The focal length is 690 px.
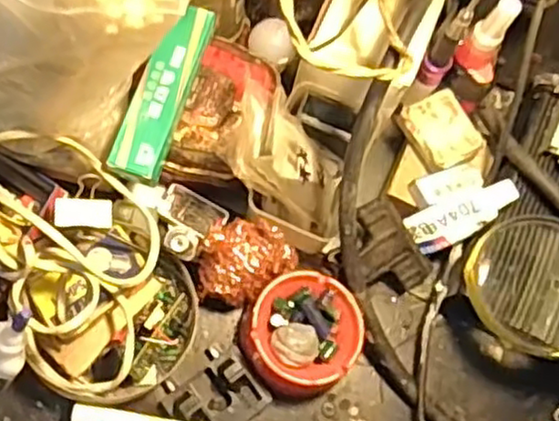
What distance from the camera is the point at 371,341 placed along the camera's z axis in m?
0.53

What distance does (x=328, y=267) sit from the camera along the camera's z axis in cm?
56.4

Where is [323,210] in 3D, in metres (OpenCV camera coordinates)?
(0.033, -0.001, 0.554)

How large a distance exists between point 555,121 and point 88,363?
39.0cm

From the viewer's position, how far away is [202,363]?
52.8 centimetres

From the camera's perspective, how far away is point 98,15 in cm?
30.5

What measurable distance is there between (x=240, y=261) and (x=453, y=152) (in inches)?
7.18

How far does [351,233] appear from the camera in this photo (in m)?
0.50

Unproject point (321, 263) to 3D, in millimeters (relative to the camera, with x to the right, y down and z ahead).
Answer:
(32, 42, 569)

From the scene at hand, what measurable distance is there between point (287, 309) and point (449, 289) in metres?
0.12

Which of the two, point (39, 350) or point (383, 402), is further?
point (383, 402)

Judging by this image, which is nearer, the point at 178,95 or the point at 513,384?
the point at 178,95

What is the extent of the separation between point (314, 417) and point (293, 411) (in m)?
0.02

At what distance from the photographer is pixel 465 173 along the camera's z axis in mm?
535

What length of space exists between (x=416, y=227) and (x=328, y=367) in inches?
4.78

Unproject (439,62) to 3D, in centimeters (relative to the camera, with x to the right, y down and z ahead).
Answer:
(11.6, -10.9, 51.9)

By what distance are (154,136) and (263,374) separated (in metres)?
0.19

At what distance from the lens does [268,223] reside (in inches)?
20.19

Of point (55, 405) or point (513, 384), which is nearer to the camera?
point (55, 405)

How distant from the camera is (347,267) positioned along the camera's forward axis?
0.51 metres

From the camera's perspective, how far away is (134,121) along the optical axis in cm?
48.3
